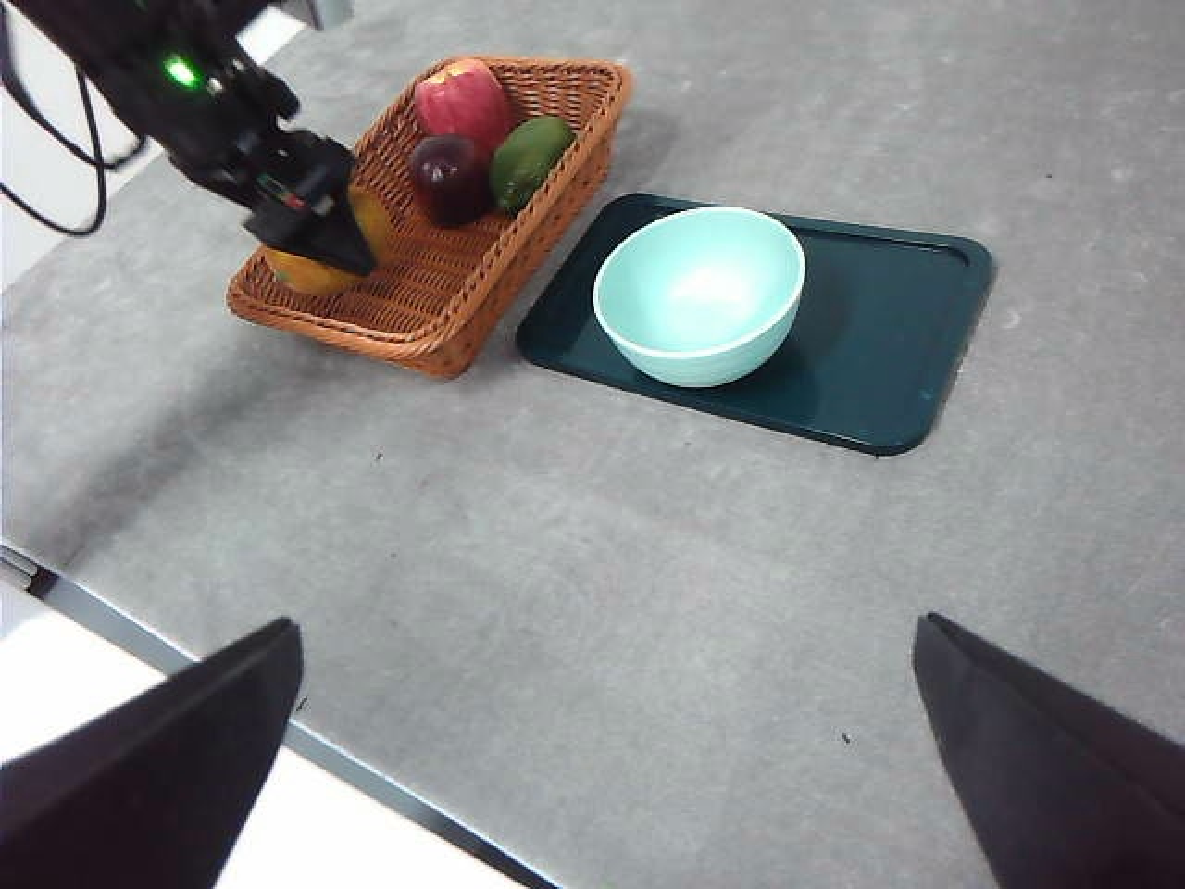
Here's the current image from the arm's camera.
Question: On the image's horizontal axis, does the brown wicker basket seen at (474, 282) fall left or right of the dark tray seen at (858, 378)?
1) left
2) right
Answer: 1)

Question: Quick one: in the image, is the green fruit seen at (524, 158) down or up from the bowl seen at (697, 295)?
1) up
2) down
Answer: 1)

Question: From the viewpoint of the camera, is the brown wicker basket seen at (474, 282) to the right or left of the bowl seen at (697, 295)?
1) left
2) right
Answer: 1)

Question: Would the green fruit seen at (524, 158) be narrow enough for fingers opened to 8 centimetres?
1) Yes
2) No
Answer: 1)

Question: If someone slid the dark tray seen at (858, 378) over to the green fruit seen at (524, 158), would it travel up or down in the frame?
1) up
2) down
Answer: 1)

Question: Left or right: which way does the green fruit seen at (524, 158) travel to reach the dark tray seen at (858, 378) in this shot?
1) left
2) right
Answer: 2)

